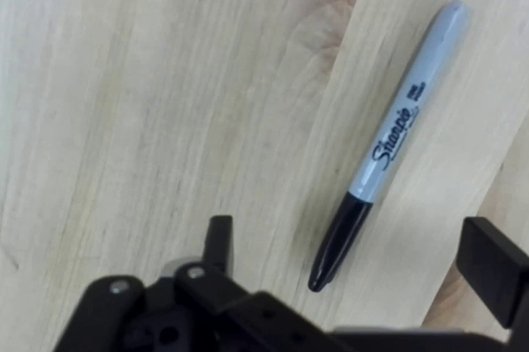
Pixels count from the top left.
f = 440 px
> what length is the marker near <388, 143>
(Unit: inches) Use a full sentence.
Measured along its longest side, the marker near <388, 143> is about 5.4 in.
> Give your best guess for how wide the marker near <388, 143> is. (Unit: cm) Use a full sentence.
Side to side, the width of the marker near <388, 143> is about 1.2 cm.
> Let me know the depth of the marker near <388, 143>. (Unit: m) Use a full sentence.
The marker near <388, 143> sits 0.182 m from the camera.
